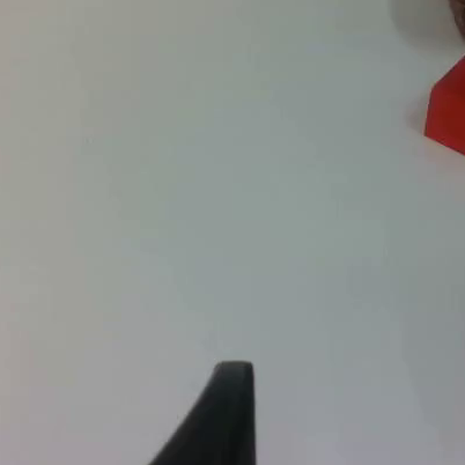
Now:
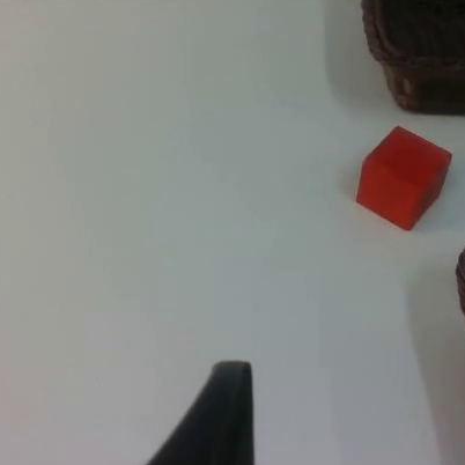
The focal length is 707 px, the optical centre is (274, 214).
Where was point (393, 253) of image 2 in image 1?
[464, 182]
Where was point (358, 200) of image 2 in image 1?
[426, 134]
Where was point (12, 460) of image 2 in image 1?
[100, 371]
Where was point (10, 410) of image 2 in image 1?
[98, 326]
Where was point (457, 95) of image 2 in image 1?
out of view
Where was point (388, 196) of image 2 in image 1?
[457, 124]
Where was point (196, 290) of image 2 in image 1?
[268, 220]
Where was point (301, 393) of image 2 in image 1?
[373, 312]
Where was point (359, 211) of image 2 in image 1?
[427, 144]
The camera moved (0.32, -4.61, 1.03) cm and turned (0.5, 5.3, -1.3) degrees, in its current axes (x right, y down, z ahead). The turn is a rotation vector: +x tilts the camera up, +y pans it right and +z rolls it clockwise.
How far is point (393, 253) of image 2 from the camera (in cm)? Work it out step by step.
In image 1: (464, 182)
Lens distortion: small
Without the rotation = (464, 182) rotated by (-0.5, -5.3, 1.3) degrees = (396, 192)
Parallax in y = 192 - 253 = -61 px
Pixels from centre = 192 - 214 = -22 px
Depth = (focal length * move down - pixels from centre * move ahead) / parallax = (707 * (-4.61) - (-22) * 1.03) / (-61) = (-3259.27 - (-22.66)) / (-61) = -3236.61 / (-61) = 53.1 cm
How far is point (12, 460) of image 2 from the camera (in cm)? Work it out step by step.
In image 1: (100, 371)
Lens distortion: small
Without the rotation = (100, 371) rotated by (-0.5, -5.3, 1.3) degrees = (25, 377)
Parallax in y = 377 - 460 = -83 px
Pixels from centre = 377 - 214 = 163 px
Depth = (focal length * move down - pixels from centre * move ahead) / parallax = (707 * (-4.61) - 163 * 1.03) / (-83) = (-3259.27 - 167.89) / (-83) = -3427.16 / (-83) = 41.3 cm
